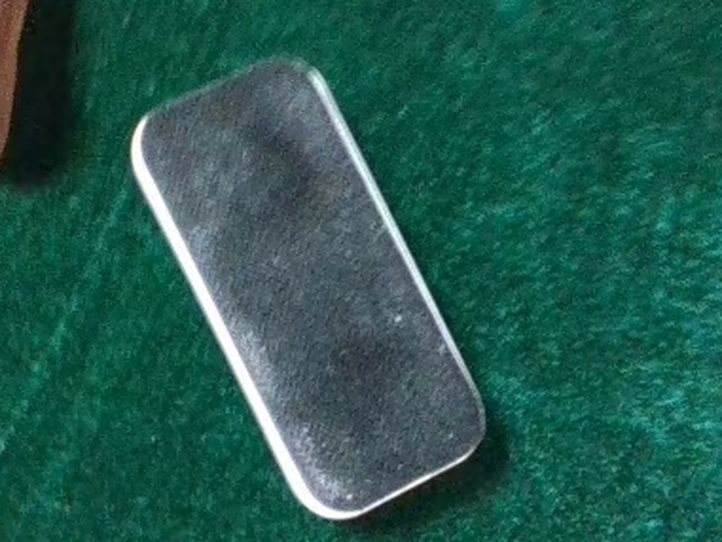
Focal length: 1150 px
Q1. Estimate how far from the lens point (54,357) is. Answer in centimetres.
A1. 33.4 cm

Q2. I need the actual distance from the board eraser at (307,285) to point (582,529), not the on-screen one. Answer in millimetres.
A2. 115 mm

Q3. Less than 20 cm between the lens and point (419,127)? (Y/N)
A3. N

